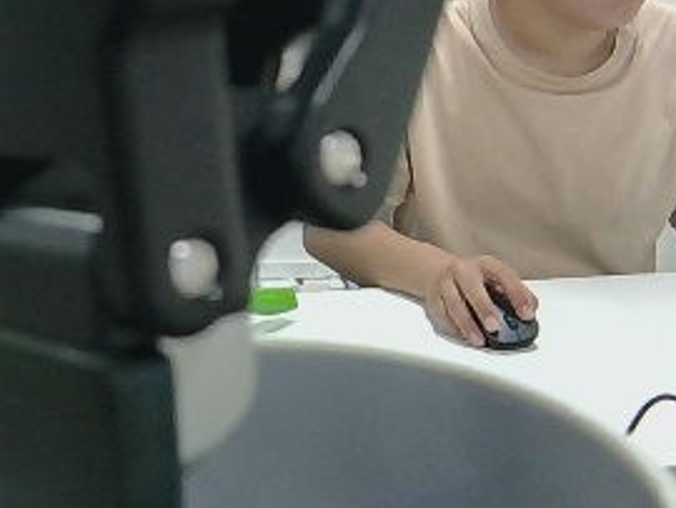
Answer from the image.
The z-distance from the camera to pixel (x=557, y=1) is 1.43m.
Looking through the camera, pixel (x=304, y=216) is about 0.12m away.
Weighing pixel (x=331, y=151) against pixel (x=632, y=456) for camera distance, the nearer is pixel (x=331, y=151).
Measured from the camera, pixel (x=599, y=146) is 1.51m away.
The segment joining pixel (x=557, y=1) and pixel (x=331, y=151) has a length of 1.37m.
The distance from pixel (x=649, y=18) to pixel (x=599, y=146) is 0.18m.
